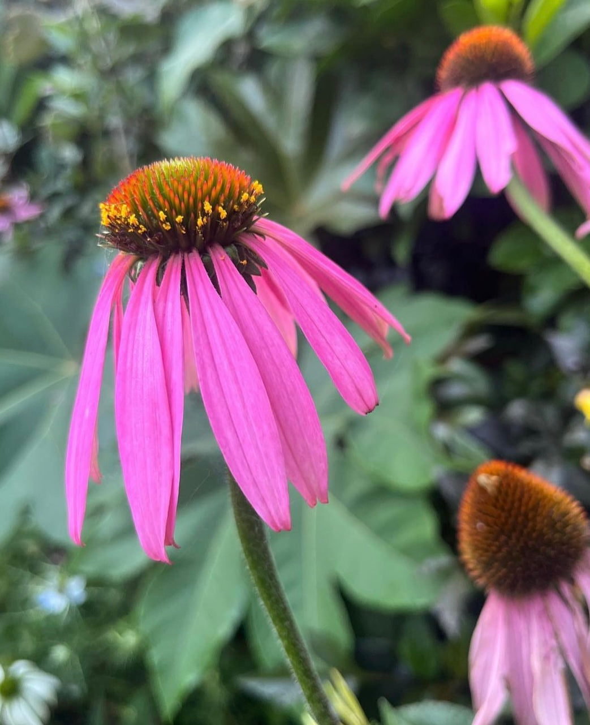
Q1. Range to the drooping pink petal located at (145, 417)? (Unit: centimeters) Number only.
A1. 14.3

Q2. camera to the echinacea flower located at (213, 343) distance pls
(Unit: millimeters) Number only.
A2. 147

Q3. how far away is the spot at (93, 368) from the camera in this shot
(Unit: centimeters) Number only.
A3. 15.8

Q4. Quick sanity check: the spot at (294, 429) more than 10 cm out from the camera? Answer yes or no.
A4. Yes

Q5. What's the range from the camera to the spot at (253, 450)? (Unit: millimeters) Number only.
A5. 137

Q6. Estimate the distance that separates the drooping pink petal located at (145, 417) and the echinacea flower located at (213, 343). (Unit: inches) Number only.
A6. 0.7

